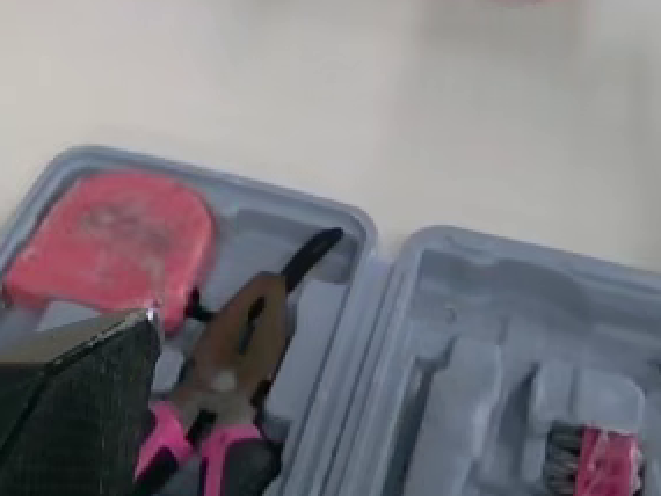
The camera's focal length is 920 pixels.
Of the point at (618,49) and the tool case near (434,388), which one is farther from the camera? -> point at (618,49)
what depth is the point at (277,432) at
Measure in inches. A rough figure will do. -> 11
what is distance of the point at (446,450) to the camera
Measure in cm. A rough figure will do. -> 27
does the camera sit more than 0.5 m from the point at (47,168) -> No.
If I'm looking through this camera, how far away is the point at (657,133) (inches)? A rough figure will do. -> 14
